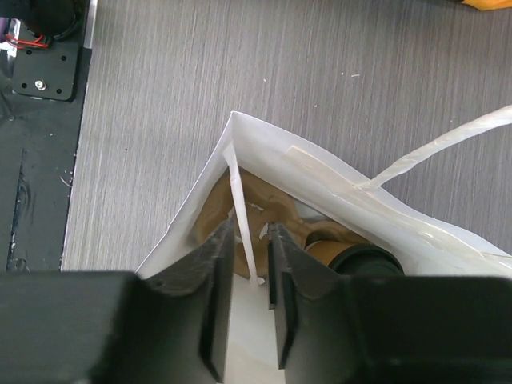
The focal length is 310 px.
### The brown cup carrier is the destination. Which way should the black lid be pushed: left or right?
left

### If the gripper were moved 9 cm forward, would its fingertips pass beyond the brown cup carrier? (Y/N)
N

